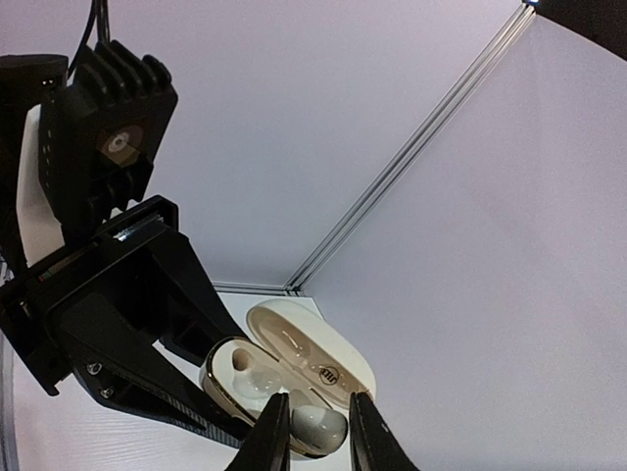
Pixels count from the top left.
### What's the depth to the white gold-rimmed charging case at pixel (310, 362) in centimeters? Roughly is fine.
I'd estimate 11cm.

### For this image, determine the depth of the small white earbud at pixel (320, 427). I need it in centimeters. Roughly is fine.
It's roughly 9cm from the lens.

